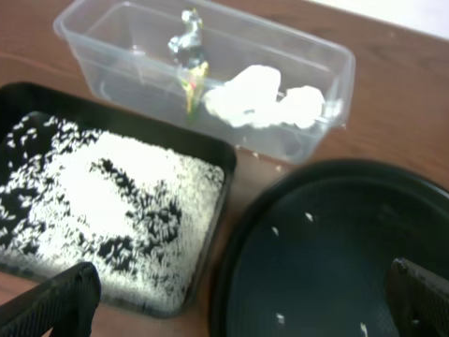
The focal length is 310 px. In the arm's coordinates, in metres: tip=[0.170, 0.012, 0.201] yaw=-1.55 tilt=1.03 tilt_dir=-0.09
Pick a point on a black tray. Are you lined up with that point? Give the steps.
Black tray: at (302, 272)
Where the gripper would land if it went straight down: (199, 331)
Error right in the picture ≈ 0.101 m
Error up in the picture ≈ 0.056 m
Picture right, in the arm's axes = (cos(yaw), sin(yaw)) = (cos(-1.55), sin(-1.55)) = (0.021, -1.000)
Picture up, in the arm's axes = (-sin(yaw), cos(yaw)) = (1.000, 0.021)
Move = error right × picture right + error up × picture up = 0.101 × (0.021, -1.000) + 0.056 × (1.000, 0.021) = (0.058, -0.100) m
Target = tip + move = (0.170, 0.012) + (0.058, -0.100) = (0.228, -0.088) m
Length of the move = √(0.058² + (-0.100)²) = 0.116 m
Lined up (within 0.02 m)? 0.116 ≥ 0.02, so no
